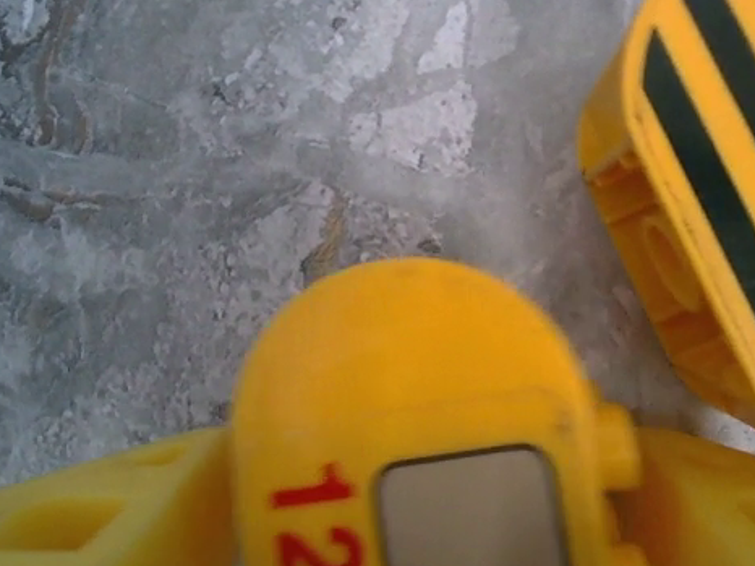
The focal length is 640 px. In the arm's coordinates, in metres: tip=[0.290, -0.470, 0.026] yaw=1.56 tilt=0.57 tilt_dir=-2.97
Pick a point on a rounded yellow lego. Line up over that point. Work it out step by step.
Rounded yellow lego: at (413, 403)
Spot straight below the gripper: (430, 464)
Offset right in the picture ≈ 0.002 m
Offset up in the picture ≈ 0.014 m
Picture right, in the arm's axes = (cos(yaw), sin(yaw)) = (cos(1.56), sin(1.56)) = (0.011, 1.000)
Picture up, in the arm's axes = (-sin(yaw), cos(yaw)) = (-1.000, 0.011)
Move = offset right · picture right + offset up · picture up = 0.002 · (0.011, 1.000) + 0.014 · (-1.000, 0.011) = (-0.014, 0.002) m
New position = tip + move = (0.290, -0.470) + (-0.014, 0.002) = (0.276, -0.468) m
Distance to move = √((-0.014)² + 0.002²) = 0.014 m
Lined up before moving (within 0.02 m)? 0.014 < 0.02, so yes
